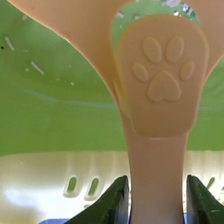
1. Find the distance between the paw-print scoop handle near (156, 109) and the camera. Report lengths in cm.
10 cm
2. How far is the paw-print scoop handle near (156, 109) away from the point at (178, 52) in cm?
2 cm
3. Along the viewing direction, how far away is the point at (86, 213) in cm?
10 cm
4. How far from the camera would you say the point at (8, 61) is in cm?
20 cm
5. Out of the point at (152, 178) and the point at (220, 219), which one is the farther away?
the point at (152, 178)
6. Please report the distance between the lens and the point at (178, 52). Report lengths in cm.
9 cm
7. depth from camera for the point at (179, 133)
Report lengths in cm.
10 cm
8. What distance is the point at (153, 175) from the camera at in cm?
11 cm
